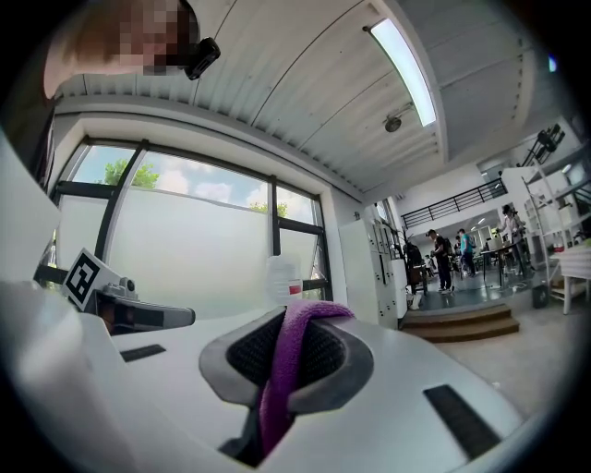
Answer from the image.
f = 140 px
Q1. Camera-to-point column 181, row 296 range? Use centimeters. Digits only.
A1. 97

Q2. Quick check: how far is point column 328, row 290 from point column 181, row 296? Use centimeters. Digits only.
A2. 184

Q3. Calculate the distance from point column 244, row 175 to point column 384, row 230. Use centimeters. Digits only.
A3. 243

Q4. Measure the straight-line distance from point column 278, row 186 to point column 278, row 272. Use centimeters. Digits only.
A4. 153

Q5. Tell me how far into the scene point column 207, row 122 sits, measured from the camera. Use centimeters. Digits only.
A5. 107

